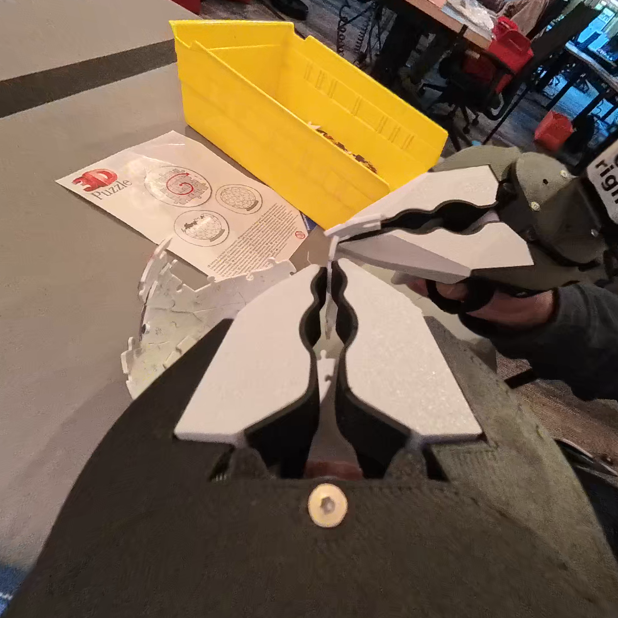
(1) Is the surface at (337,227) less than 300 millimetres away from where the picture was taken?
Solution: yes
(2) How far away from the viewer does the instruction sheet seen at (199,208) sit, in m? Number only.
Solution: 0.328
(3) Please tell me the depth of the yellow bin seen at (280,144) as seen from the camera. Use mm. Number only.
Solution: 321
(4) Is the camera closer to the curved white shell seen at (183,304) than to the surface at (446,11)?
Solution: yes
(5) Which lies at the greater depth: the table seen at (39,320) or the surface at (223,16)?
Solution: surface at (223,16)
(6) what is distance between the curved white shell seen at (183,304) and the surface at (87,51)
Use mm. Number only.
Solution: 435
